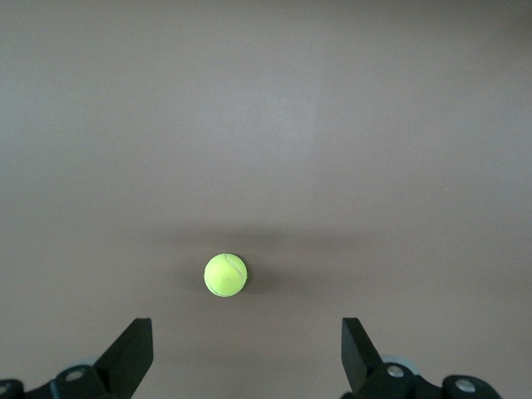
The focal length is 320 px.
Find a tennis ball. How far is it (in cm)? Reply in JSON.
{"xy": [226, 273], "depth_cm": 50.5}
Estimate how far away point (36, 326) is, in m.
0.54
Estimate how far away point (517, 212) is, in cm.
52.0
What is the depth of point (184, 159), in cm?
51.4
